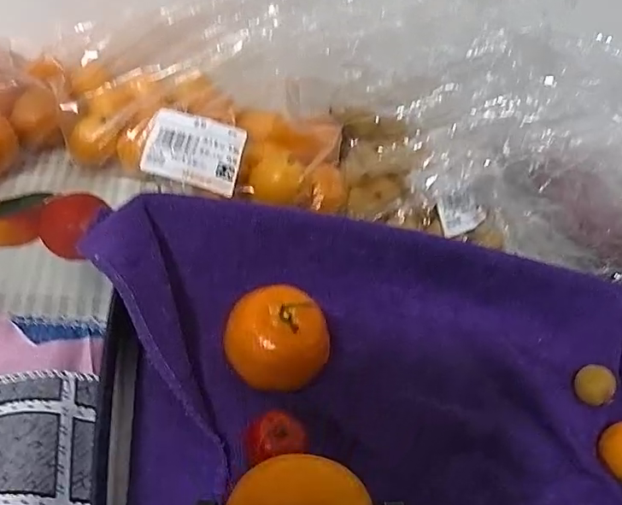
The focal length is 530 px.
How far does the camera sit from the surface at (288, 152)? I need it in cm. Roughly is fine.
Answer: 29 cm
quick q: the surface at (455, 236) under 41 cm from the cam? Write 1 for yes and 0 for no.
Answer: 1
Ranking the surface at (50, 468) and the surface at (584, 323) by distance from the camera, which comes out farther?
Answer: the surface at (584, 323)
